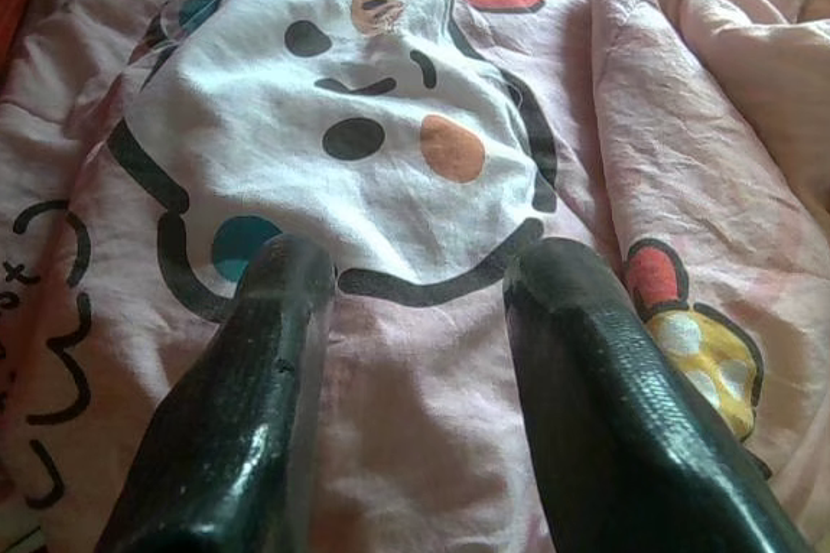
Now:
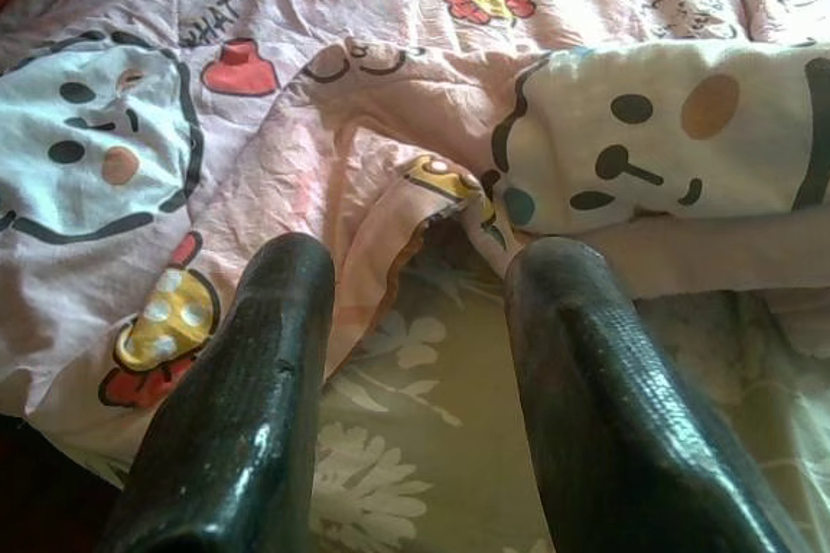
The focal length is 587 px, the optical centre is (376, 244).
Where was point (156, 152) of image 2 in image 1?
[477, 116]
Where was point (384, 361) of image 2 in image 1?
out of view
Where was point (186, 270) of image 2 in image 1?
[692, 308]
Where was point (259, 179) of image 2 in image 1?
[684, 134]
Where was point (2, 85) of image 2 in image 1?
[210, 40]
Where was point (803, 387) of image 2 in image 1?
out of view
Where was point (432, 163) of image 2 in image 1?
out of view
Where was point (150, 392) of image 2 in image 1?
hidden
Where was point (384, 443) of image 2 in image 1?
out of view
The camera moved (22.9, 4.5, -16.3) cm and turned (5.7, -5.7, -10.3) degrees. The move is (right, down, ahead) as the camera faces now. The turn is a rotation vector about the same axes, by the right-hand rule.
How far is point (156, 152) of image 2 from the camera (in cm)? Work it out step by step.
Same point in image 1: (477, 116)
Lens distortion: small
With the camera's turn undone = (477, 116) rotated by (-5.7, 5.7, 10.3) degrees = (553, 199)
Disparity in x = 553 − 156 = 397 px
Pixels from centre = 553 − 376 = 177 px
Depth = (focal length × move right − pixels from centre × move ahead) / disparity = (587 × 22.9 − 177 × (-16.3)) / 397 = (13442.3 − (-2885.1)) / 397 = 16327.4 / 397 = 41.1 cm
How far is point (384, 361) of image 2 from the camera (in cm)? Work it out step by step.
Same point in image 1: out of view, so can't triangulate
Estimated depth ≈ 36.8 cm
